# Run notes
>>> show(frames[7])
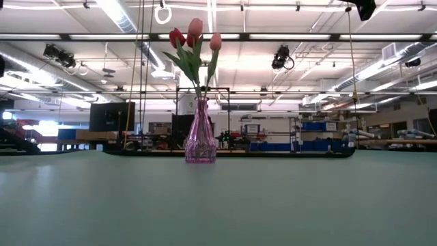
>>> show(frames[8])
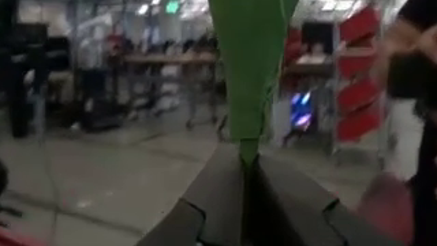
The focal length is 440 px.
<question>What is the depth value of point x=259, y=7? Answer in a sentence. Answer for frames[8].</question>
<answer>From the lens, point x=259, y=7 is about 0.08 metres away.</answer>
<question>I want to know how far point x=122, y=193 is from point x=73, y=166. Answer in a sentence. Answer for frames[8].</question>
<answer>The distance from point x=122, y=193 to point x=73, y=166 is 0.91 metres.</answer>
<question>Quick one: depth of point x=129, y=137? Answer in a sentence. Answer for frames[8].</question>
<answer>Point x=129, y=137 lies at roughly 5.12 metres from the camera.</answer>
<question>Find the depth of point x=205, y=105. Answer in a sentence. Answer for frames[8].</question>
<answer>The camera sees point x=205, y=105 at a depth of 5.75 metres.</answer>
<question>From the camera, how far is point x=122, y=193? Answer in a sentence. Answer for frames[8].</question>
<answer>From the lens, point x=122, y=193 is about 3.49 metres away.</answer>
